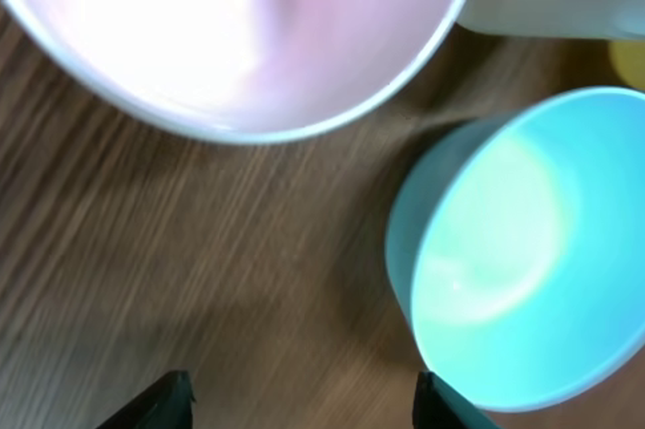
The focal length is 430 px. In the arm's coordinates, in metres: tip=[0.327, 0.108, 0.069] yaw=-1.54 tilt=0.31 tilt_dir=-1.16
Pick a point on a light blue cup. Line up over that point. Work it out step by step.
Light blue cup: at (548, 226)
Where the gripper would land: (242, 258)
Offset right in the picture ≈ 0.144 m
Offset up in the picture ≈ 0.004 m
Picture right, in the arm's axes = (cos(yaw), sin(yaw)) = (cos(-1.54), sin(-1.54)) = (0.031, -1.000)
Picture up, in the arm's axes = (-sin(yaw), cos(yaw)) = (1.000, 0.031)
Move = offset right × picture right + offset up × picture up = 0.144 × (0.031, -1.000) + 0.004 × (1.000, 0.031) = (0.008, -0.144) m
Target = tip + move = (0.327, 0.108) + (0.008, -0.144) = (0.335, -0.036) m
Length of the move = √(0.008² + (-0.144)²) = 0.144 m
Lined up to begin with (within 0.02 m)? 0.144 ≥ 0.02, so no
